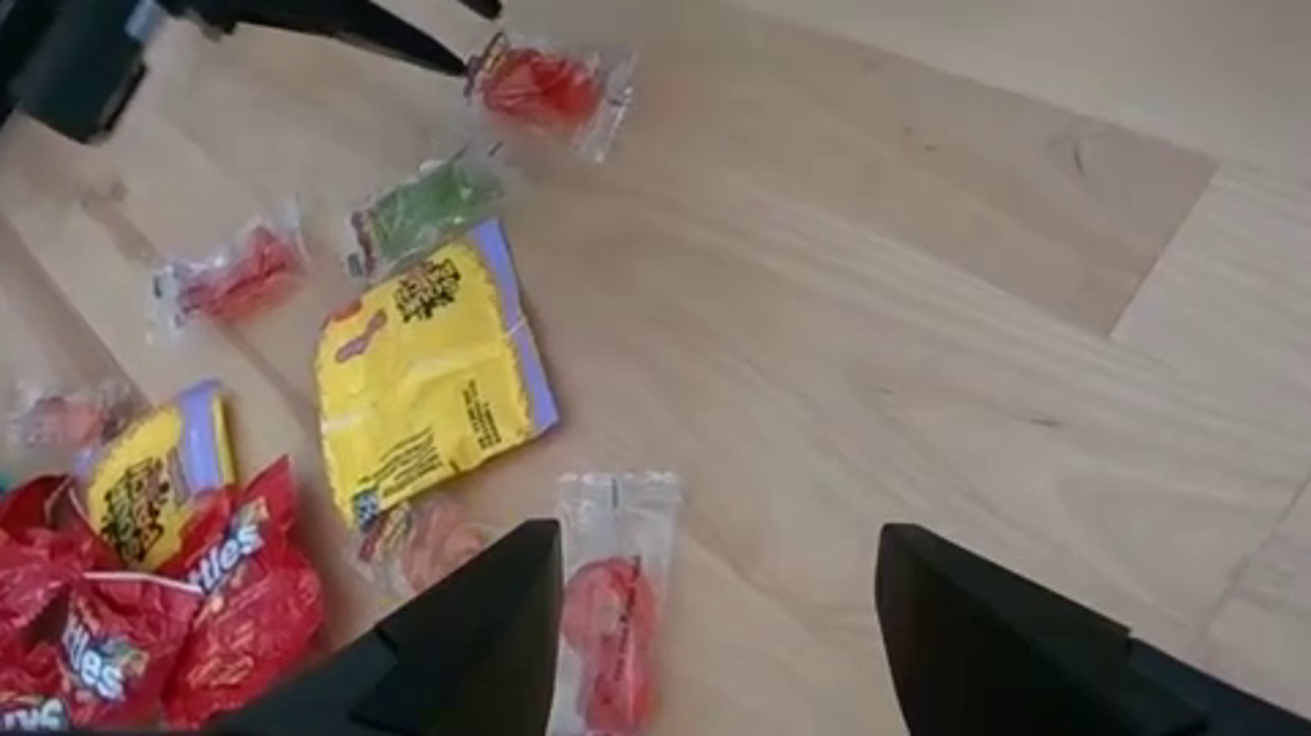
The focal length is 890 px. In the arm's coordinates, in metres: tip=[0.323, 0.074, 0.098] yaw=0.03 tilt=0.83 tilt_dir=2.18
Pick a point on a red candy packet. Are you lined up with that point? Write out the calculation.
Red candy packet: at (132, 609)
Going straight down, the gripper lands at: (929, 607)
Gap right in the picture ≈ -0.245 m
Gap up in the picture ≈ 0.003 m
Picture right, in the arm's axes = (cos(yaw), sin(yaw)) = (cos(0.03), sin(0.03)) = (1.000, 0.030)
Picture up, in the arm's axes = (-sin(yaw), cos(yaw)) = (-0.030, 1.000)
Move = gap right × picture right + gap up × picture up = -0.245 × (1.000, 0.030) + 0.003 × (-0.030, 1.000) = (-0.245, -0.004) m
Target = tip + move = (0.323, 0.074) + (-0.245, -0.004) = (0.078, 0.070) m
Distance to move = √((-0.245)² + (-0.004)²) = 0.245 m
Lined up (within 0.02 m)? 0.245 ≥ 0.02, so no
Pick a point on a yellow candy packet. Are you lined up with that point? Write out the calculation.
Yellow candy packet: at (434, 393)
Going straight down, the gripper lands at: (929, 607)
Gap right in the picture ≈ -0.137 m
Gap up in the picture ≈ 0.066 m
Picture right, in the arm's axes = (cos(yaw), sin(yaw)) = (cos(0.03), sin(0.03)) = (1.000, 0.030)
Picture up, in the arm's axes = (-sin(yaw), cos(yaw)) = (-0.030, 1.000)
Move = gap right × picture right + gap up × picture up = -0.137 × (1.000, 0.030) + 0.066 × (-0.030, 1.000) = (-0.139, 0.062) m
Target = tip + move = (0.323, 0.074) + (-0.139, 0.062) = (0.184, 0.136) m
Distance to move = √((-0.139)² + 0.062²) = 0.152 m
Lined up (within 0.02 m)? 0.152 ≥ 0.02, so no
